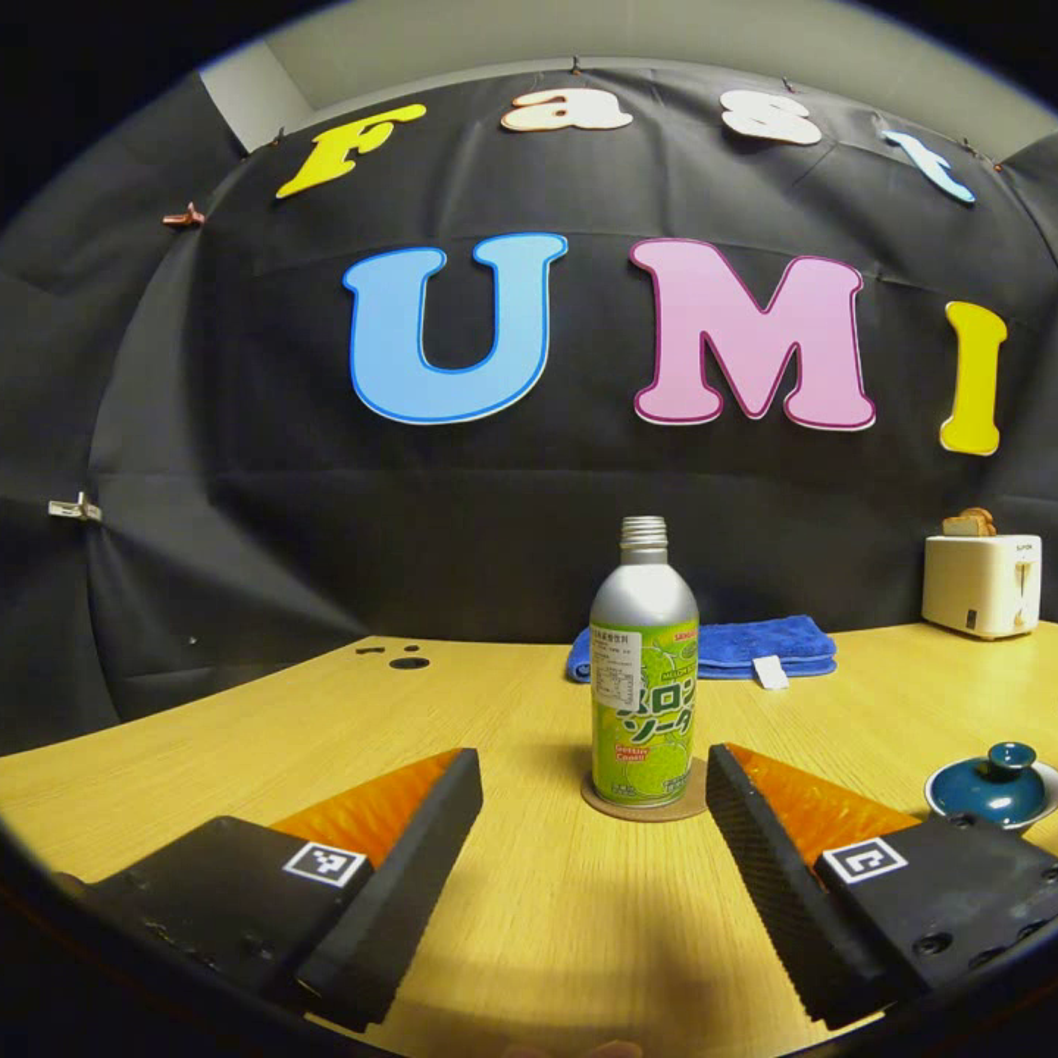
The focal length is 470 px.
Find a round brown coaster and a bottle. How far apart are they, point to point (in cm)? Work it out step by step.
Round brown coaster: pixel (686, 805), depth: about 24.1 cm
Bottle: pixel (641, 622), depth: about 24.0 cm
Difference across the image: about 14.0 cm
Depth difference = 24.1 - 24.0 = 0.1 cm
Distance = sqrt(difference across the image^2 + depth difference^2) = sqrt(14.0^2 + 0.1^2) = 14.0 cm
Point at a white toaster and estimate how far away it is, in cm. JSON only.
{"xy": [980, 567], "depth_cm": 49.8}
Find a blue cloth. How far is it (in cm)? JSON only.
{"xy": [791, 637], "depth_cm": 55.5}
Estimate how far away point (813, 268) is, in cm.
52.5
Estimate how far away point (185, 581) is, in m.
0.523
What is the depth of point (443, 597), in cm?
63.3
